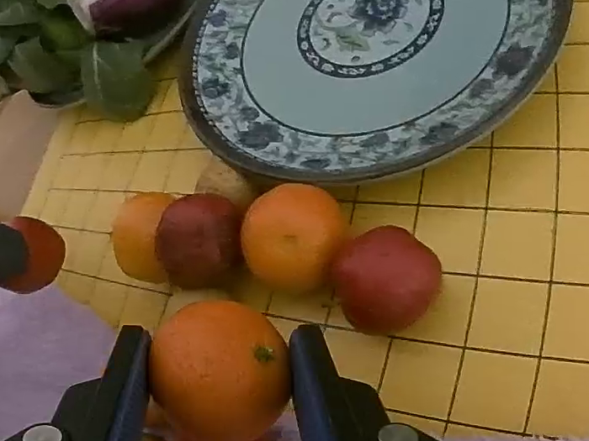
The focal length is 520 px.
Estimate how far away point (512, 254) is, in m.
0.14
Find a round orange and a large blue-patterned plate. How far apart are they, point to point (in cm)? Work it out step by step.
Round orange: pixel (140, 213), depth ≈ 19.3 cm
Large blue-patterned plate: pixel (383, 28), depth ≈ 19.7 cm
Difference across the image ≈ 12.3 cm
Depth difference = 19.7 - 19.3 = 0.4 cm
Straight-line distance = √(difference across the image² + depth difference²) = √(12.3² + 0.4²) = 12.3 cm
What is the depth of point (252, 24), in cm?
24.1
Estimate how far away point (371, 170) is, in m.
0.16
